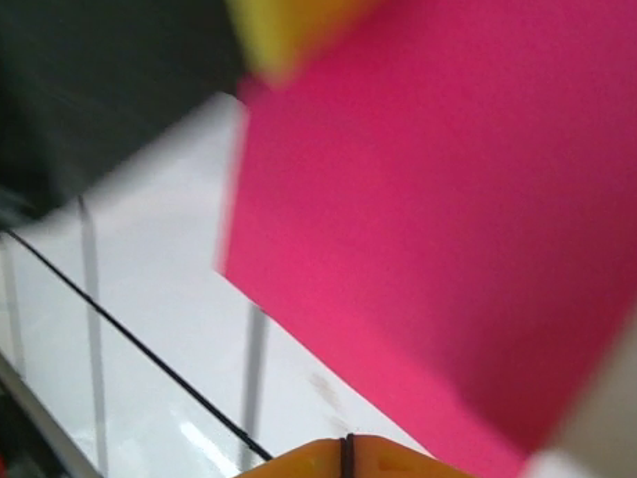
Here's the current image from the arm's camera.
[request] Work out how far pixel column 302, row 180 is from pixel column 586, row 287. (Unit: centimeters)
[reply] 6cm
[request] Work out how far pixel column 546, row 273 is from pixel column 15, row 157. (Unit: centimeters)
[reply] 8cm
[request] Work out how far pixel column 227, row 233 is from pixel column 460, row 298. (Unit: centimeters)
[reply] 7cm
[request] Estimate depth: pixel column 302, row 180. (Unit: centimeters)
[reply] 12cm
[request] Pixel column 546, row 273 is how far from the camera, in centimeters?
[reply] 9cm
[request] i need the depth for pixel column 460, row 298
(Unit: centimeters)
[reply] 10cm
